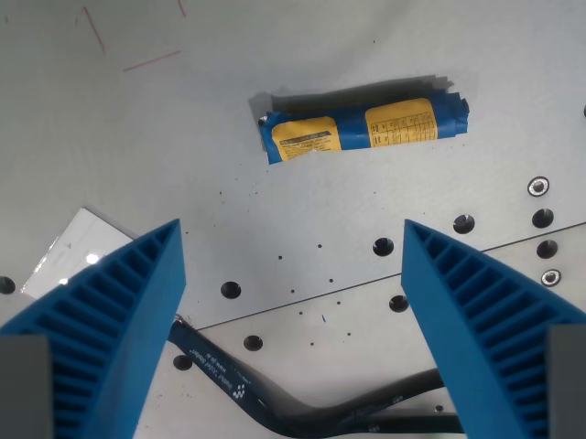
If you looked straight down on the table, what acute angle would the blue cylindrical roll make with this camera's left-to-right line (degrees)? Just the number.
10
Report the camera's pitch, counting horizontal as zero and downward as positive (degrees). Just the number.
66
